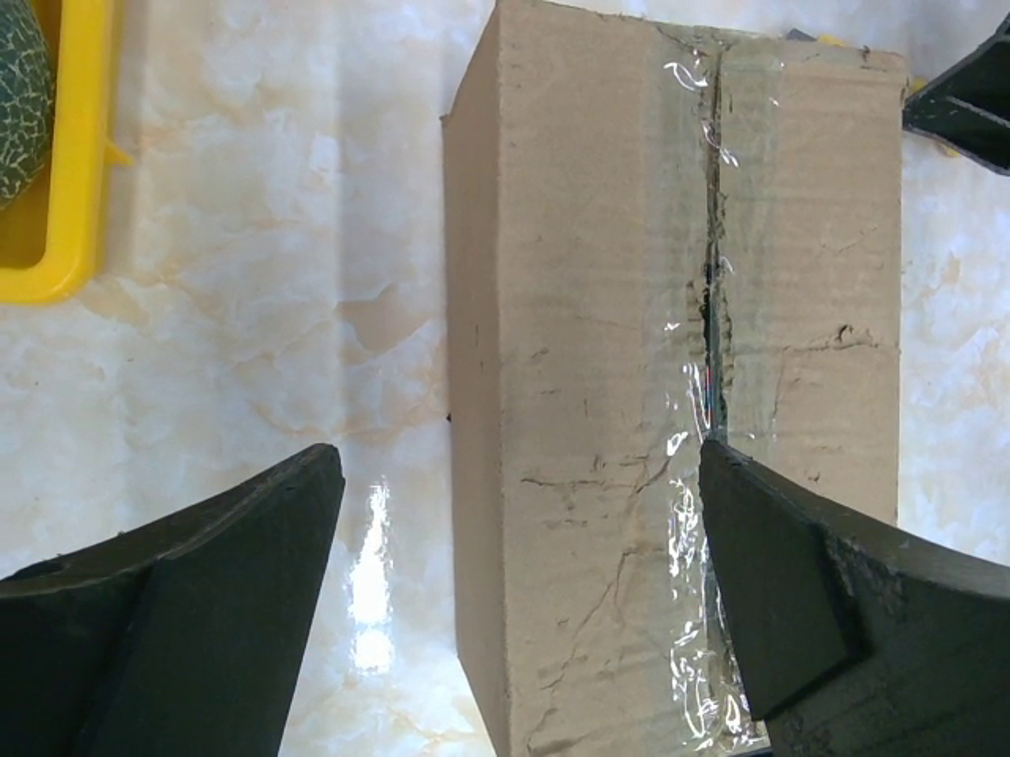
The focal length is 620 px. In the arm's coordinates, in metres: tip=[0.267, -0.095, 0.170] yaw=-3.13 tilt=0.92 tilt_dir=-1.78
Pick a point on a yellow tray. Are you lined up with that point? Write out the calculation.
Yellow tray: at (54, 224)
Going straight down, the gripper lands at: (430, 423)
Gap right in the picture: about -0.134 m
Gap up in the picture: about 0.072 m
Picture right, in the arm's axes = (cos(yaw), sin(yaw)) = (cos(-3.13), sin(-3.13)) = (-1.000, -0.012)
Picture up, in the arm's axes = (-sin(yaw), cos(yaw)) = (0.012, -1.000)
Move = gap right * picture right + gap up * picture up = -0.134 * (-1.000, -0.012) + 0.072 * (0.012, -1.000) = (0.135, -0.070) m
New position = tip + move = (0.267, -0.095) + (0.135, -0.070) = (0.402, -0.165) m
Distance to move = sqrt(0.135^2 + (-0.070)^2) = 0.152 m
Lined up (within 0.02 m)? 0.152 >= 0.02, so no
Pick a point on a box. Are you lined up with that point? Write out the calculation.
Box: at (674, 197)
Going straight down, the gripper lands at: (430, 423)
Gap right in the picture: about 0.072 m
Gap up in the picture: about 0.085 m
Picture right, in the arm's axes = (cos(yaw), sin(yaw)) = (cos(-3.13), sin(-3.13)) = (-1.000, -0.012)
Picture up, in the arm's axes = (-sin(yaw), cos(yaw)) = (0.012, -1.000)
Move = gap right * picture right + gap up * picture up = 0.072 * (-1.000, -0.012) + 0.085 * (0.012, -1.000) = (-0.071, -0.086) m
New position = tip + move = (0.267, -0.095) + (-0.071, -0.086) = (0.196, -0.181) m
Distance to move = sqrt((-0.071)^2 + (-0.086)^2) = 0.112 m
Lined up (within 0.02 m)? 0.112 >= 0.02, so no
